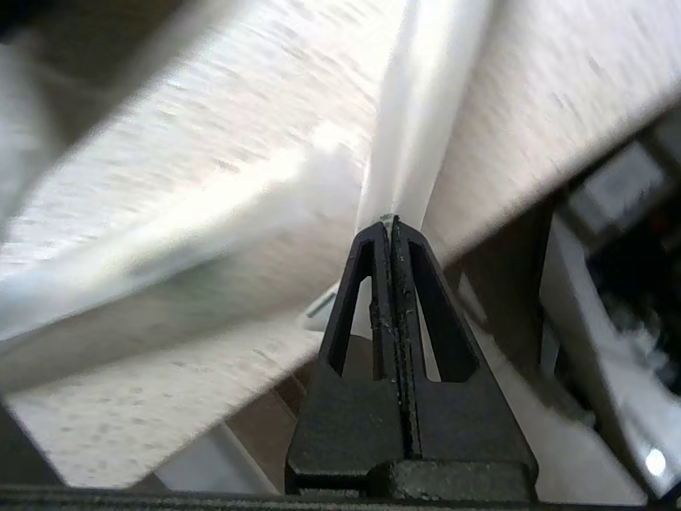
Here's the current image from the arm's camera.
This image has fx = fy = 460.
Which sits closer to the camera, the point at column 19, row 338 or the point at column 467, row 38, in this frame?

The point at column 467, row 38.

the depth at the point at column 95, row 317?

19.2 cm.

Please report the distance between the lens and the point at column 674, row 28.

15.5 cm.

